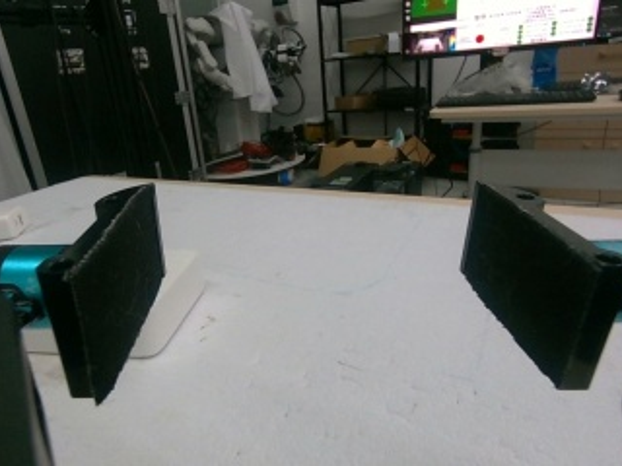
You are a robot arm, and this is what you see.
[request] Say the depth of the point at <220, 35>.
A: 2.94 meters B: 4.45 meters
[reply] A
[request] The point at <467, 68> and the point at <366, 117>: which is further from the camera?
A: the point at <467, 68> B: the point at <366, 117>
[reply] B
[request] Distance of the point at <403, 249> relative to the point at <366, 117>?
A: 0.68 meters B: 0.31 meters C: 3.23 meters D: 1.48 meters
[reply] C
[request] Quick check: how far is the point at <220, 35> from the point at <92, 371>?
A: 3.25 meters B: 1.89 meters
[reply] A
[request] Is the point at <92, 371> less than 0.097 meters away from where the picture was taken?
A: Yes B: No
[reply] A
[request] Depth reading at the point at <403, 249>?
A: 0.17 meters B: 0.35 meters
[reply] B
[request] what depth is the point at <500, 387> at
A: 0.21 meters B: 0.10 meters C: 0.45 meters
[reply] A
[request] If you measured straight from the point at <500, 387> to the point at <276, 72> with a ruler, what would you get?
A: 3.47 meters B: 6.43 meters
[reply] A
